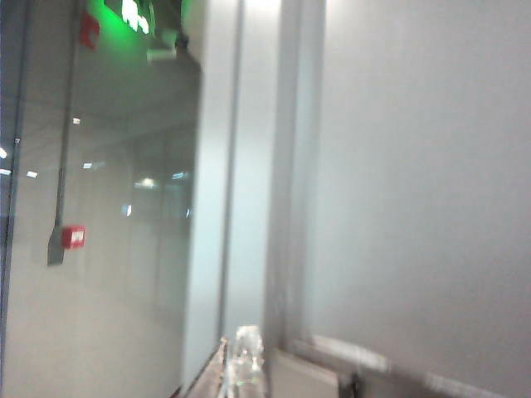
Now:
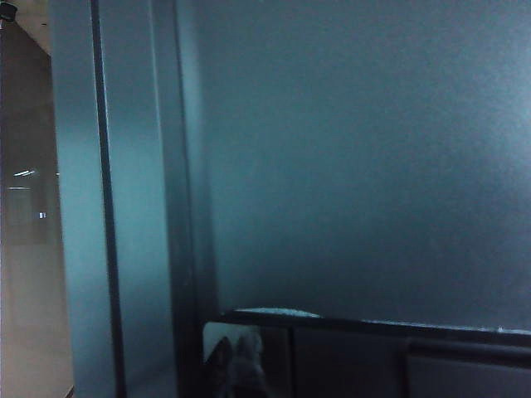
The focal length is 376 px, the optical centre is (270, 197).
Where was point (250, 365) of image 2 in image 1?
on the gripper
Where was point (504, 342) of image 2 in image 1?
on the gripper
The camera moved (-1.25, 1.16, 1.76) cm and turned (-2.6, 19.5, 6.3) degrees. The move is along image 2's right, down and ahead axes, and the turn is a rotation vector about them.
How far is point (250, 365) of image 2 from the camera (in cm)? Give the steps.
In image 1: it moves with the camera, so can't triangulate
Depth by eye ≈ 8.3 cm
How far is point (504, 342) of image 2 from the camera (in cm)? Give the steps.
In image 1: it moves with the camera, so can't triangulate
Depth by eye ≈ 8.1 cm
